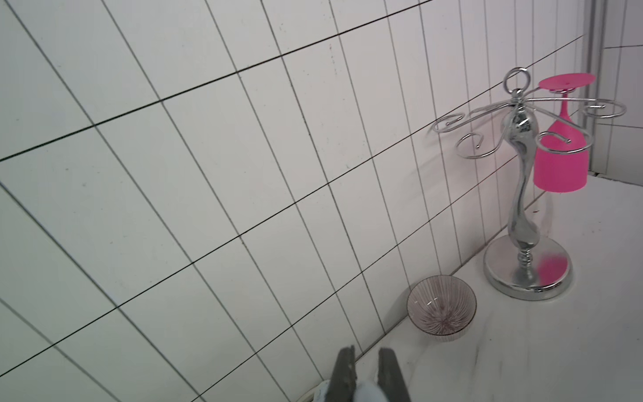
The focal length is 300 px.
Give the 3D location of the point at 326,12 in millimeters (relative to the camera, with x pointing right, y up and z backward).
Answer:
(8, 207, -346)

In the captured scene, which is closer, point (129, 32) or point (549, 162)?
point (129, 32)

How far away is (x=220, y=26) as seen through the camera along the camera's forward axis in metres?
0.311

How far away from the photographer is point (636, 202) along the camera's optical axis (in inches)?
20.53

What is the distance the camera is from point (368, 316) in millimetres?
511

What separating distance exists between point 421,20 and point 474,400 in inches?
19.61

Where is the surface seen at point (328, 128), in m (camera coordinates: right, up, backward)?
(0.013, 0.089, -0.389)

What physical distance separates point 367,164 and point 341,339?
0.276 metres

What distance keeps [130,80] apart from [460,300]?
51.6 centimetres

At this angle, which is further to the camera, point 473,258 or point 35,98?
point 473,258

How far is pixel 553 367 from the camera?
37.3 cm

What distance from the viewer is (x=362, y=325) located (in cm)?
51.1

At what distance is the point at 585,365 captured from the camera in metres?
0.359

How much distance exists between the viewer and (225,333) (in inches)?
16.02

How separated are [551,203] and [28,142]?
2.717ft

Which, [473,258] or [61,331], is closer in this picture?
[61,331]

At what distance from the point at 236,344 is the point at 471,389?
329 mm

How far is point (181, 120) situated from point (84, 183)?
9.9 centimetres

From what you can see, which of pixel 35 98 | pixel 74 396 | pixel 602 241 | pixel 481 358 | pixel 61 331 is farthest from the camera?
pixel 602 241

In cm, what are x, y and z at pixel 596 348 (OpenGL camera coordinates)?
(38.5, -19.4, -36.9)

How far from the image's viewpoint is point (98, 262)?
32.8 centimetres

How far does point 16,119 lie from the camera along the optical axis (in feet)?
0.905

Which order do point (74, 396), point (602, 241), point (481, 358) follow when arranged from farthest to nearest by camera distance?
point (602, 241)
point (481, 358)
point (74, 396)
